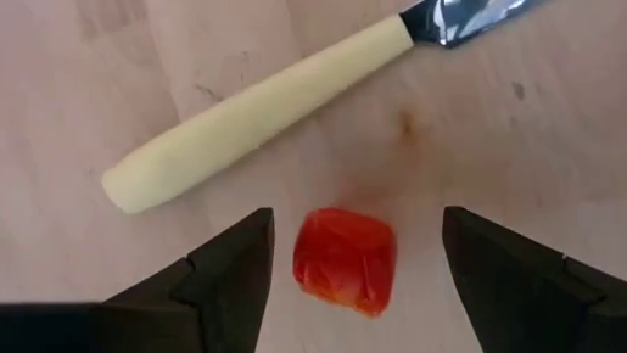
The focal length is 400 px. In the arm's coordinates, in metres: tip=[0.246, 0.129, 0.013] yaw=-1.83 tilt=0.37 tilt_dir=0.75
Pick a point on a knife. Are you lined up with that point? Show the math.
Knife: at (330, 80)
Going straight down, the gripper lands at: (357, 222)
Error right in the picture ≈ -0.010 m
Error up in the picture ≈ 0.039 m
Picture right, in the arm's axes = (cos(yaw), sin(yaw)) = (cos(-1.83), sin(-1.83)) = (-0.256, -0.967)
Picture up, in the arm's axes = (-sin(yaw), cos(yaw)) = (0.967, -0.256)
Move = error right × picture right + error up × picture up = -0.010 × (-0.256, -0.967) + 0.039 × (0.967, -0.256) = (0.040, 0.000) m
New position = tip + move = (0.246, 0.129) + (0.040, 0.000) = (0.286, 0.129) m
Distance to move = √(0.040² + 0.000²) = 0.040 m
Lined up (within 0.02 m)? 0.040 ≥ 0.02, so no
